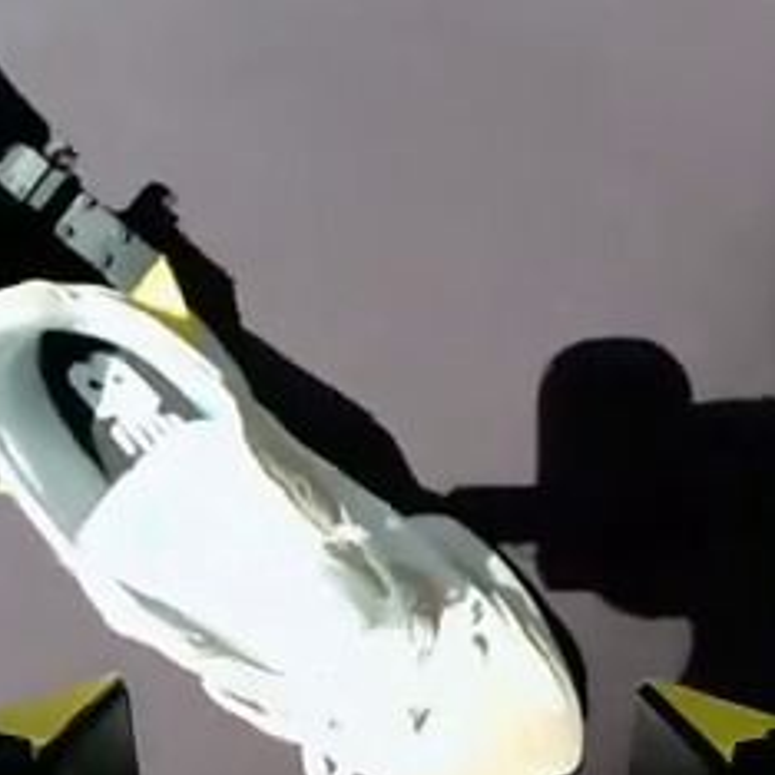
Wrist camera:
What is the length of the tongue at its widest or tallest, whichever is longer? A rough figure will do.
3 in

